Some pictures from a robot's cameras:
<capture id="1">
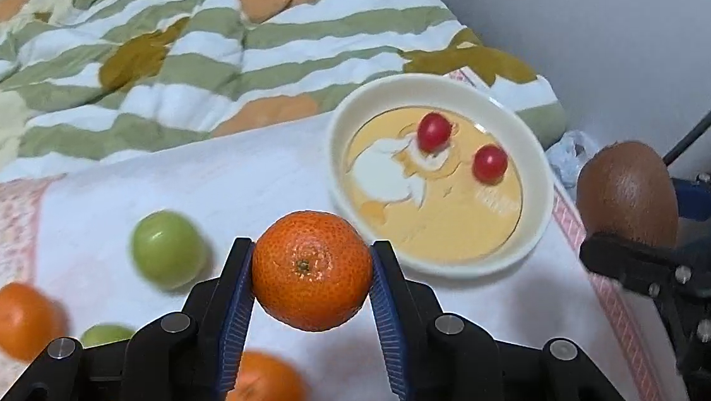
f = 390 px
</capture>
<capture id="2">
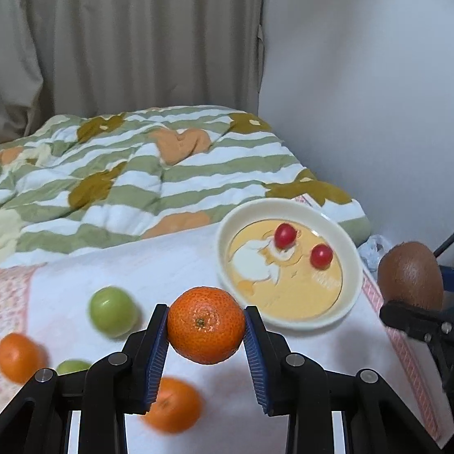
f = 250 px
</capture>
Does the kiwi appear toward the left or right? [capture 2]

right

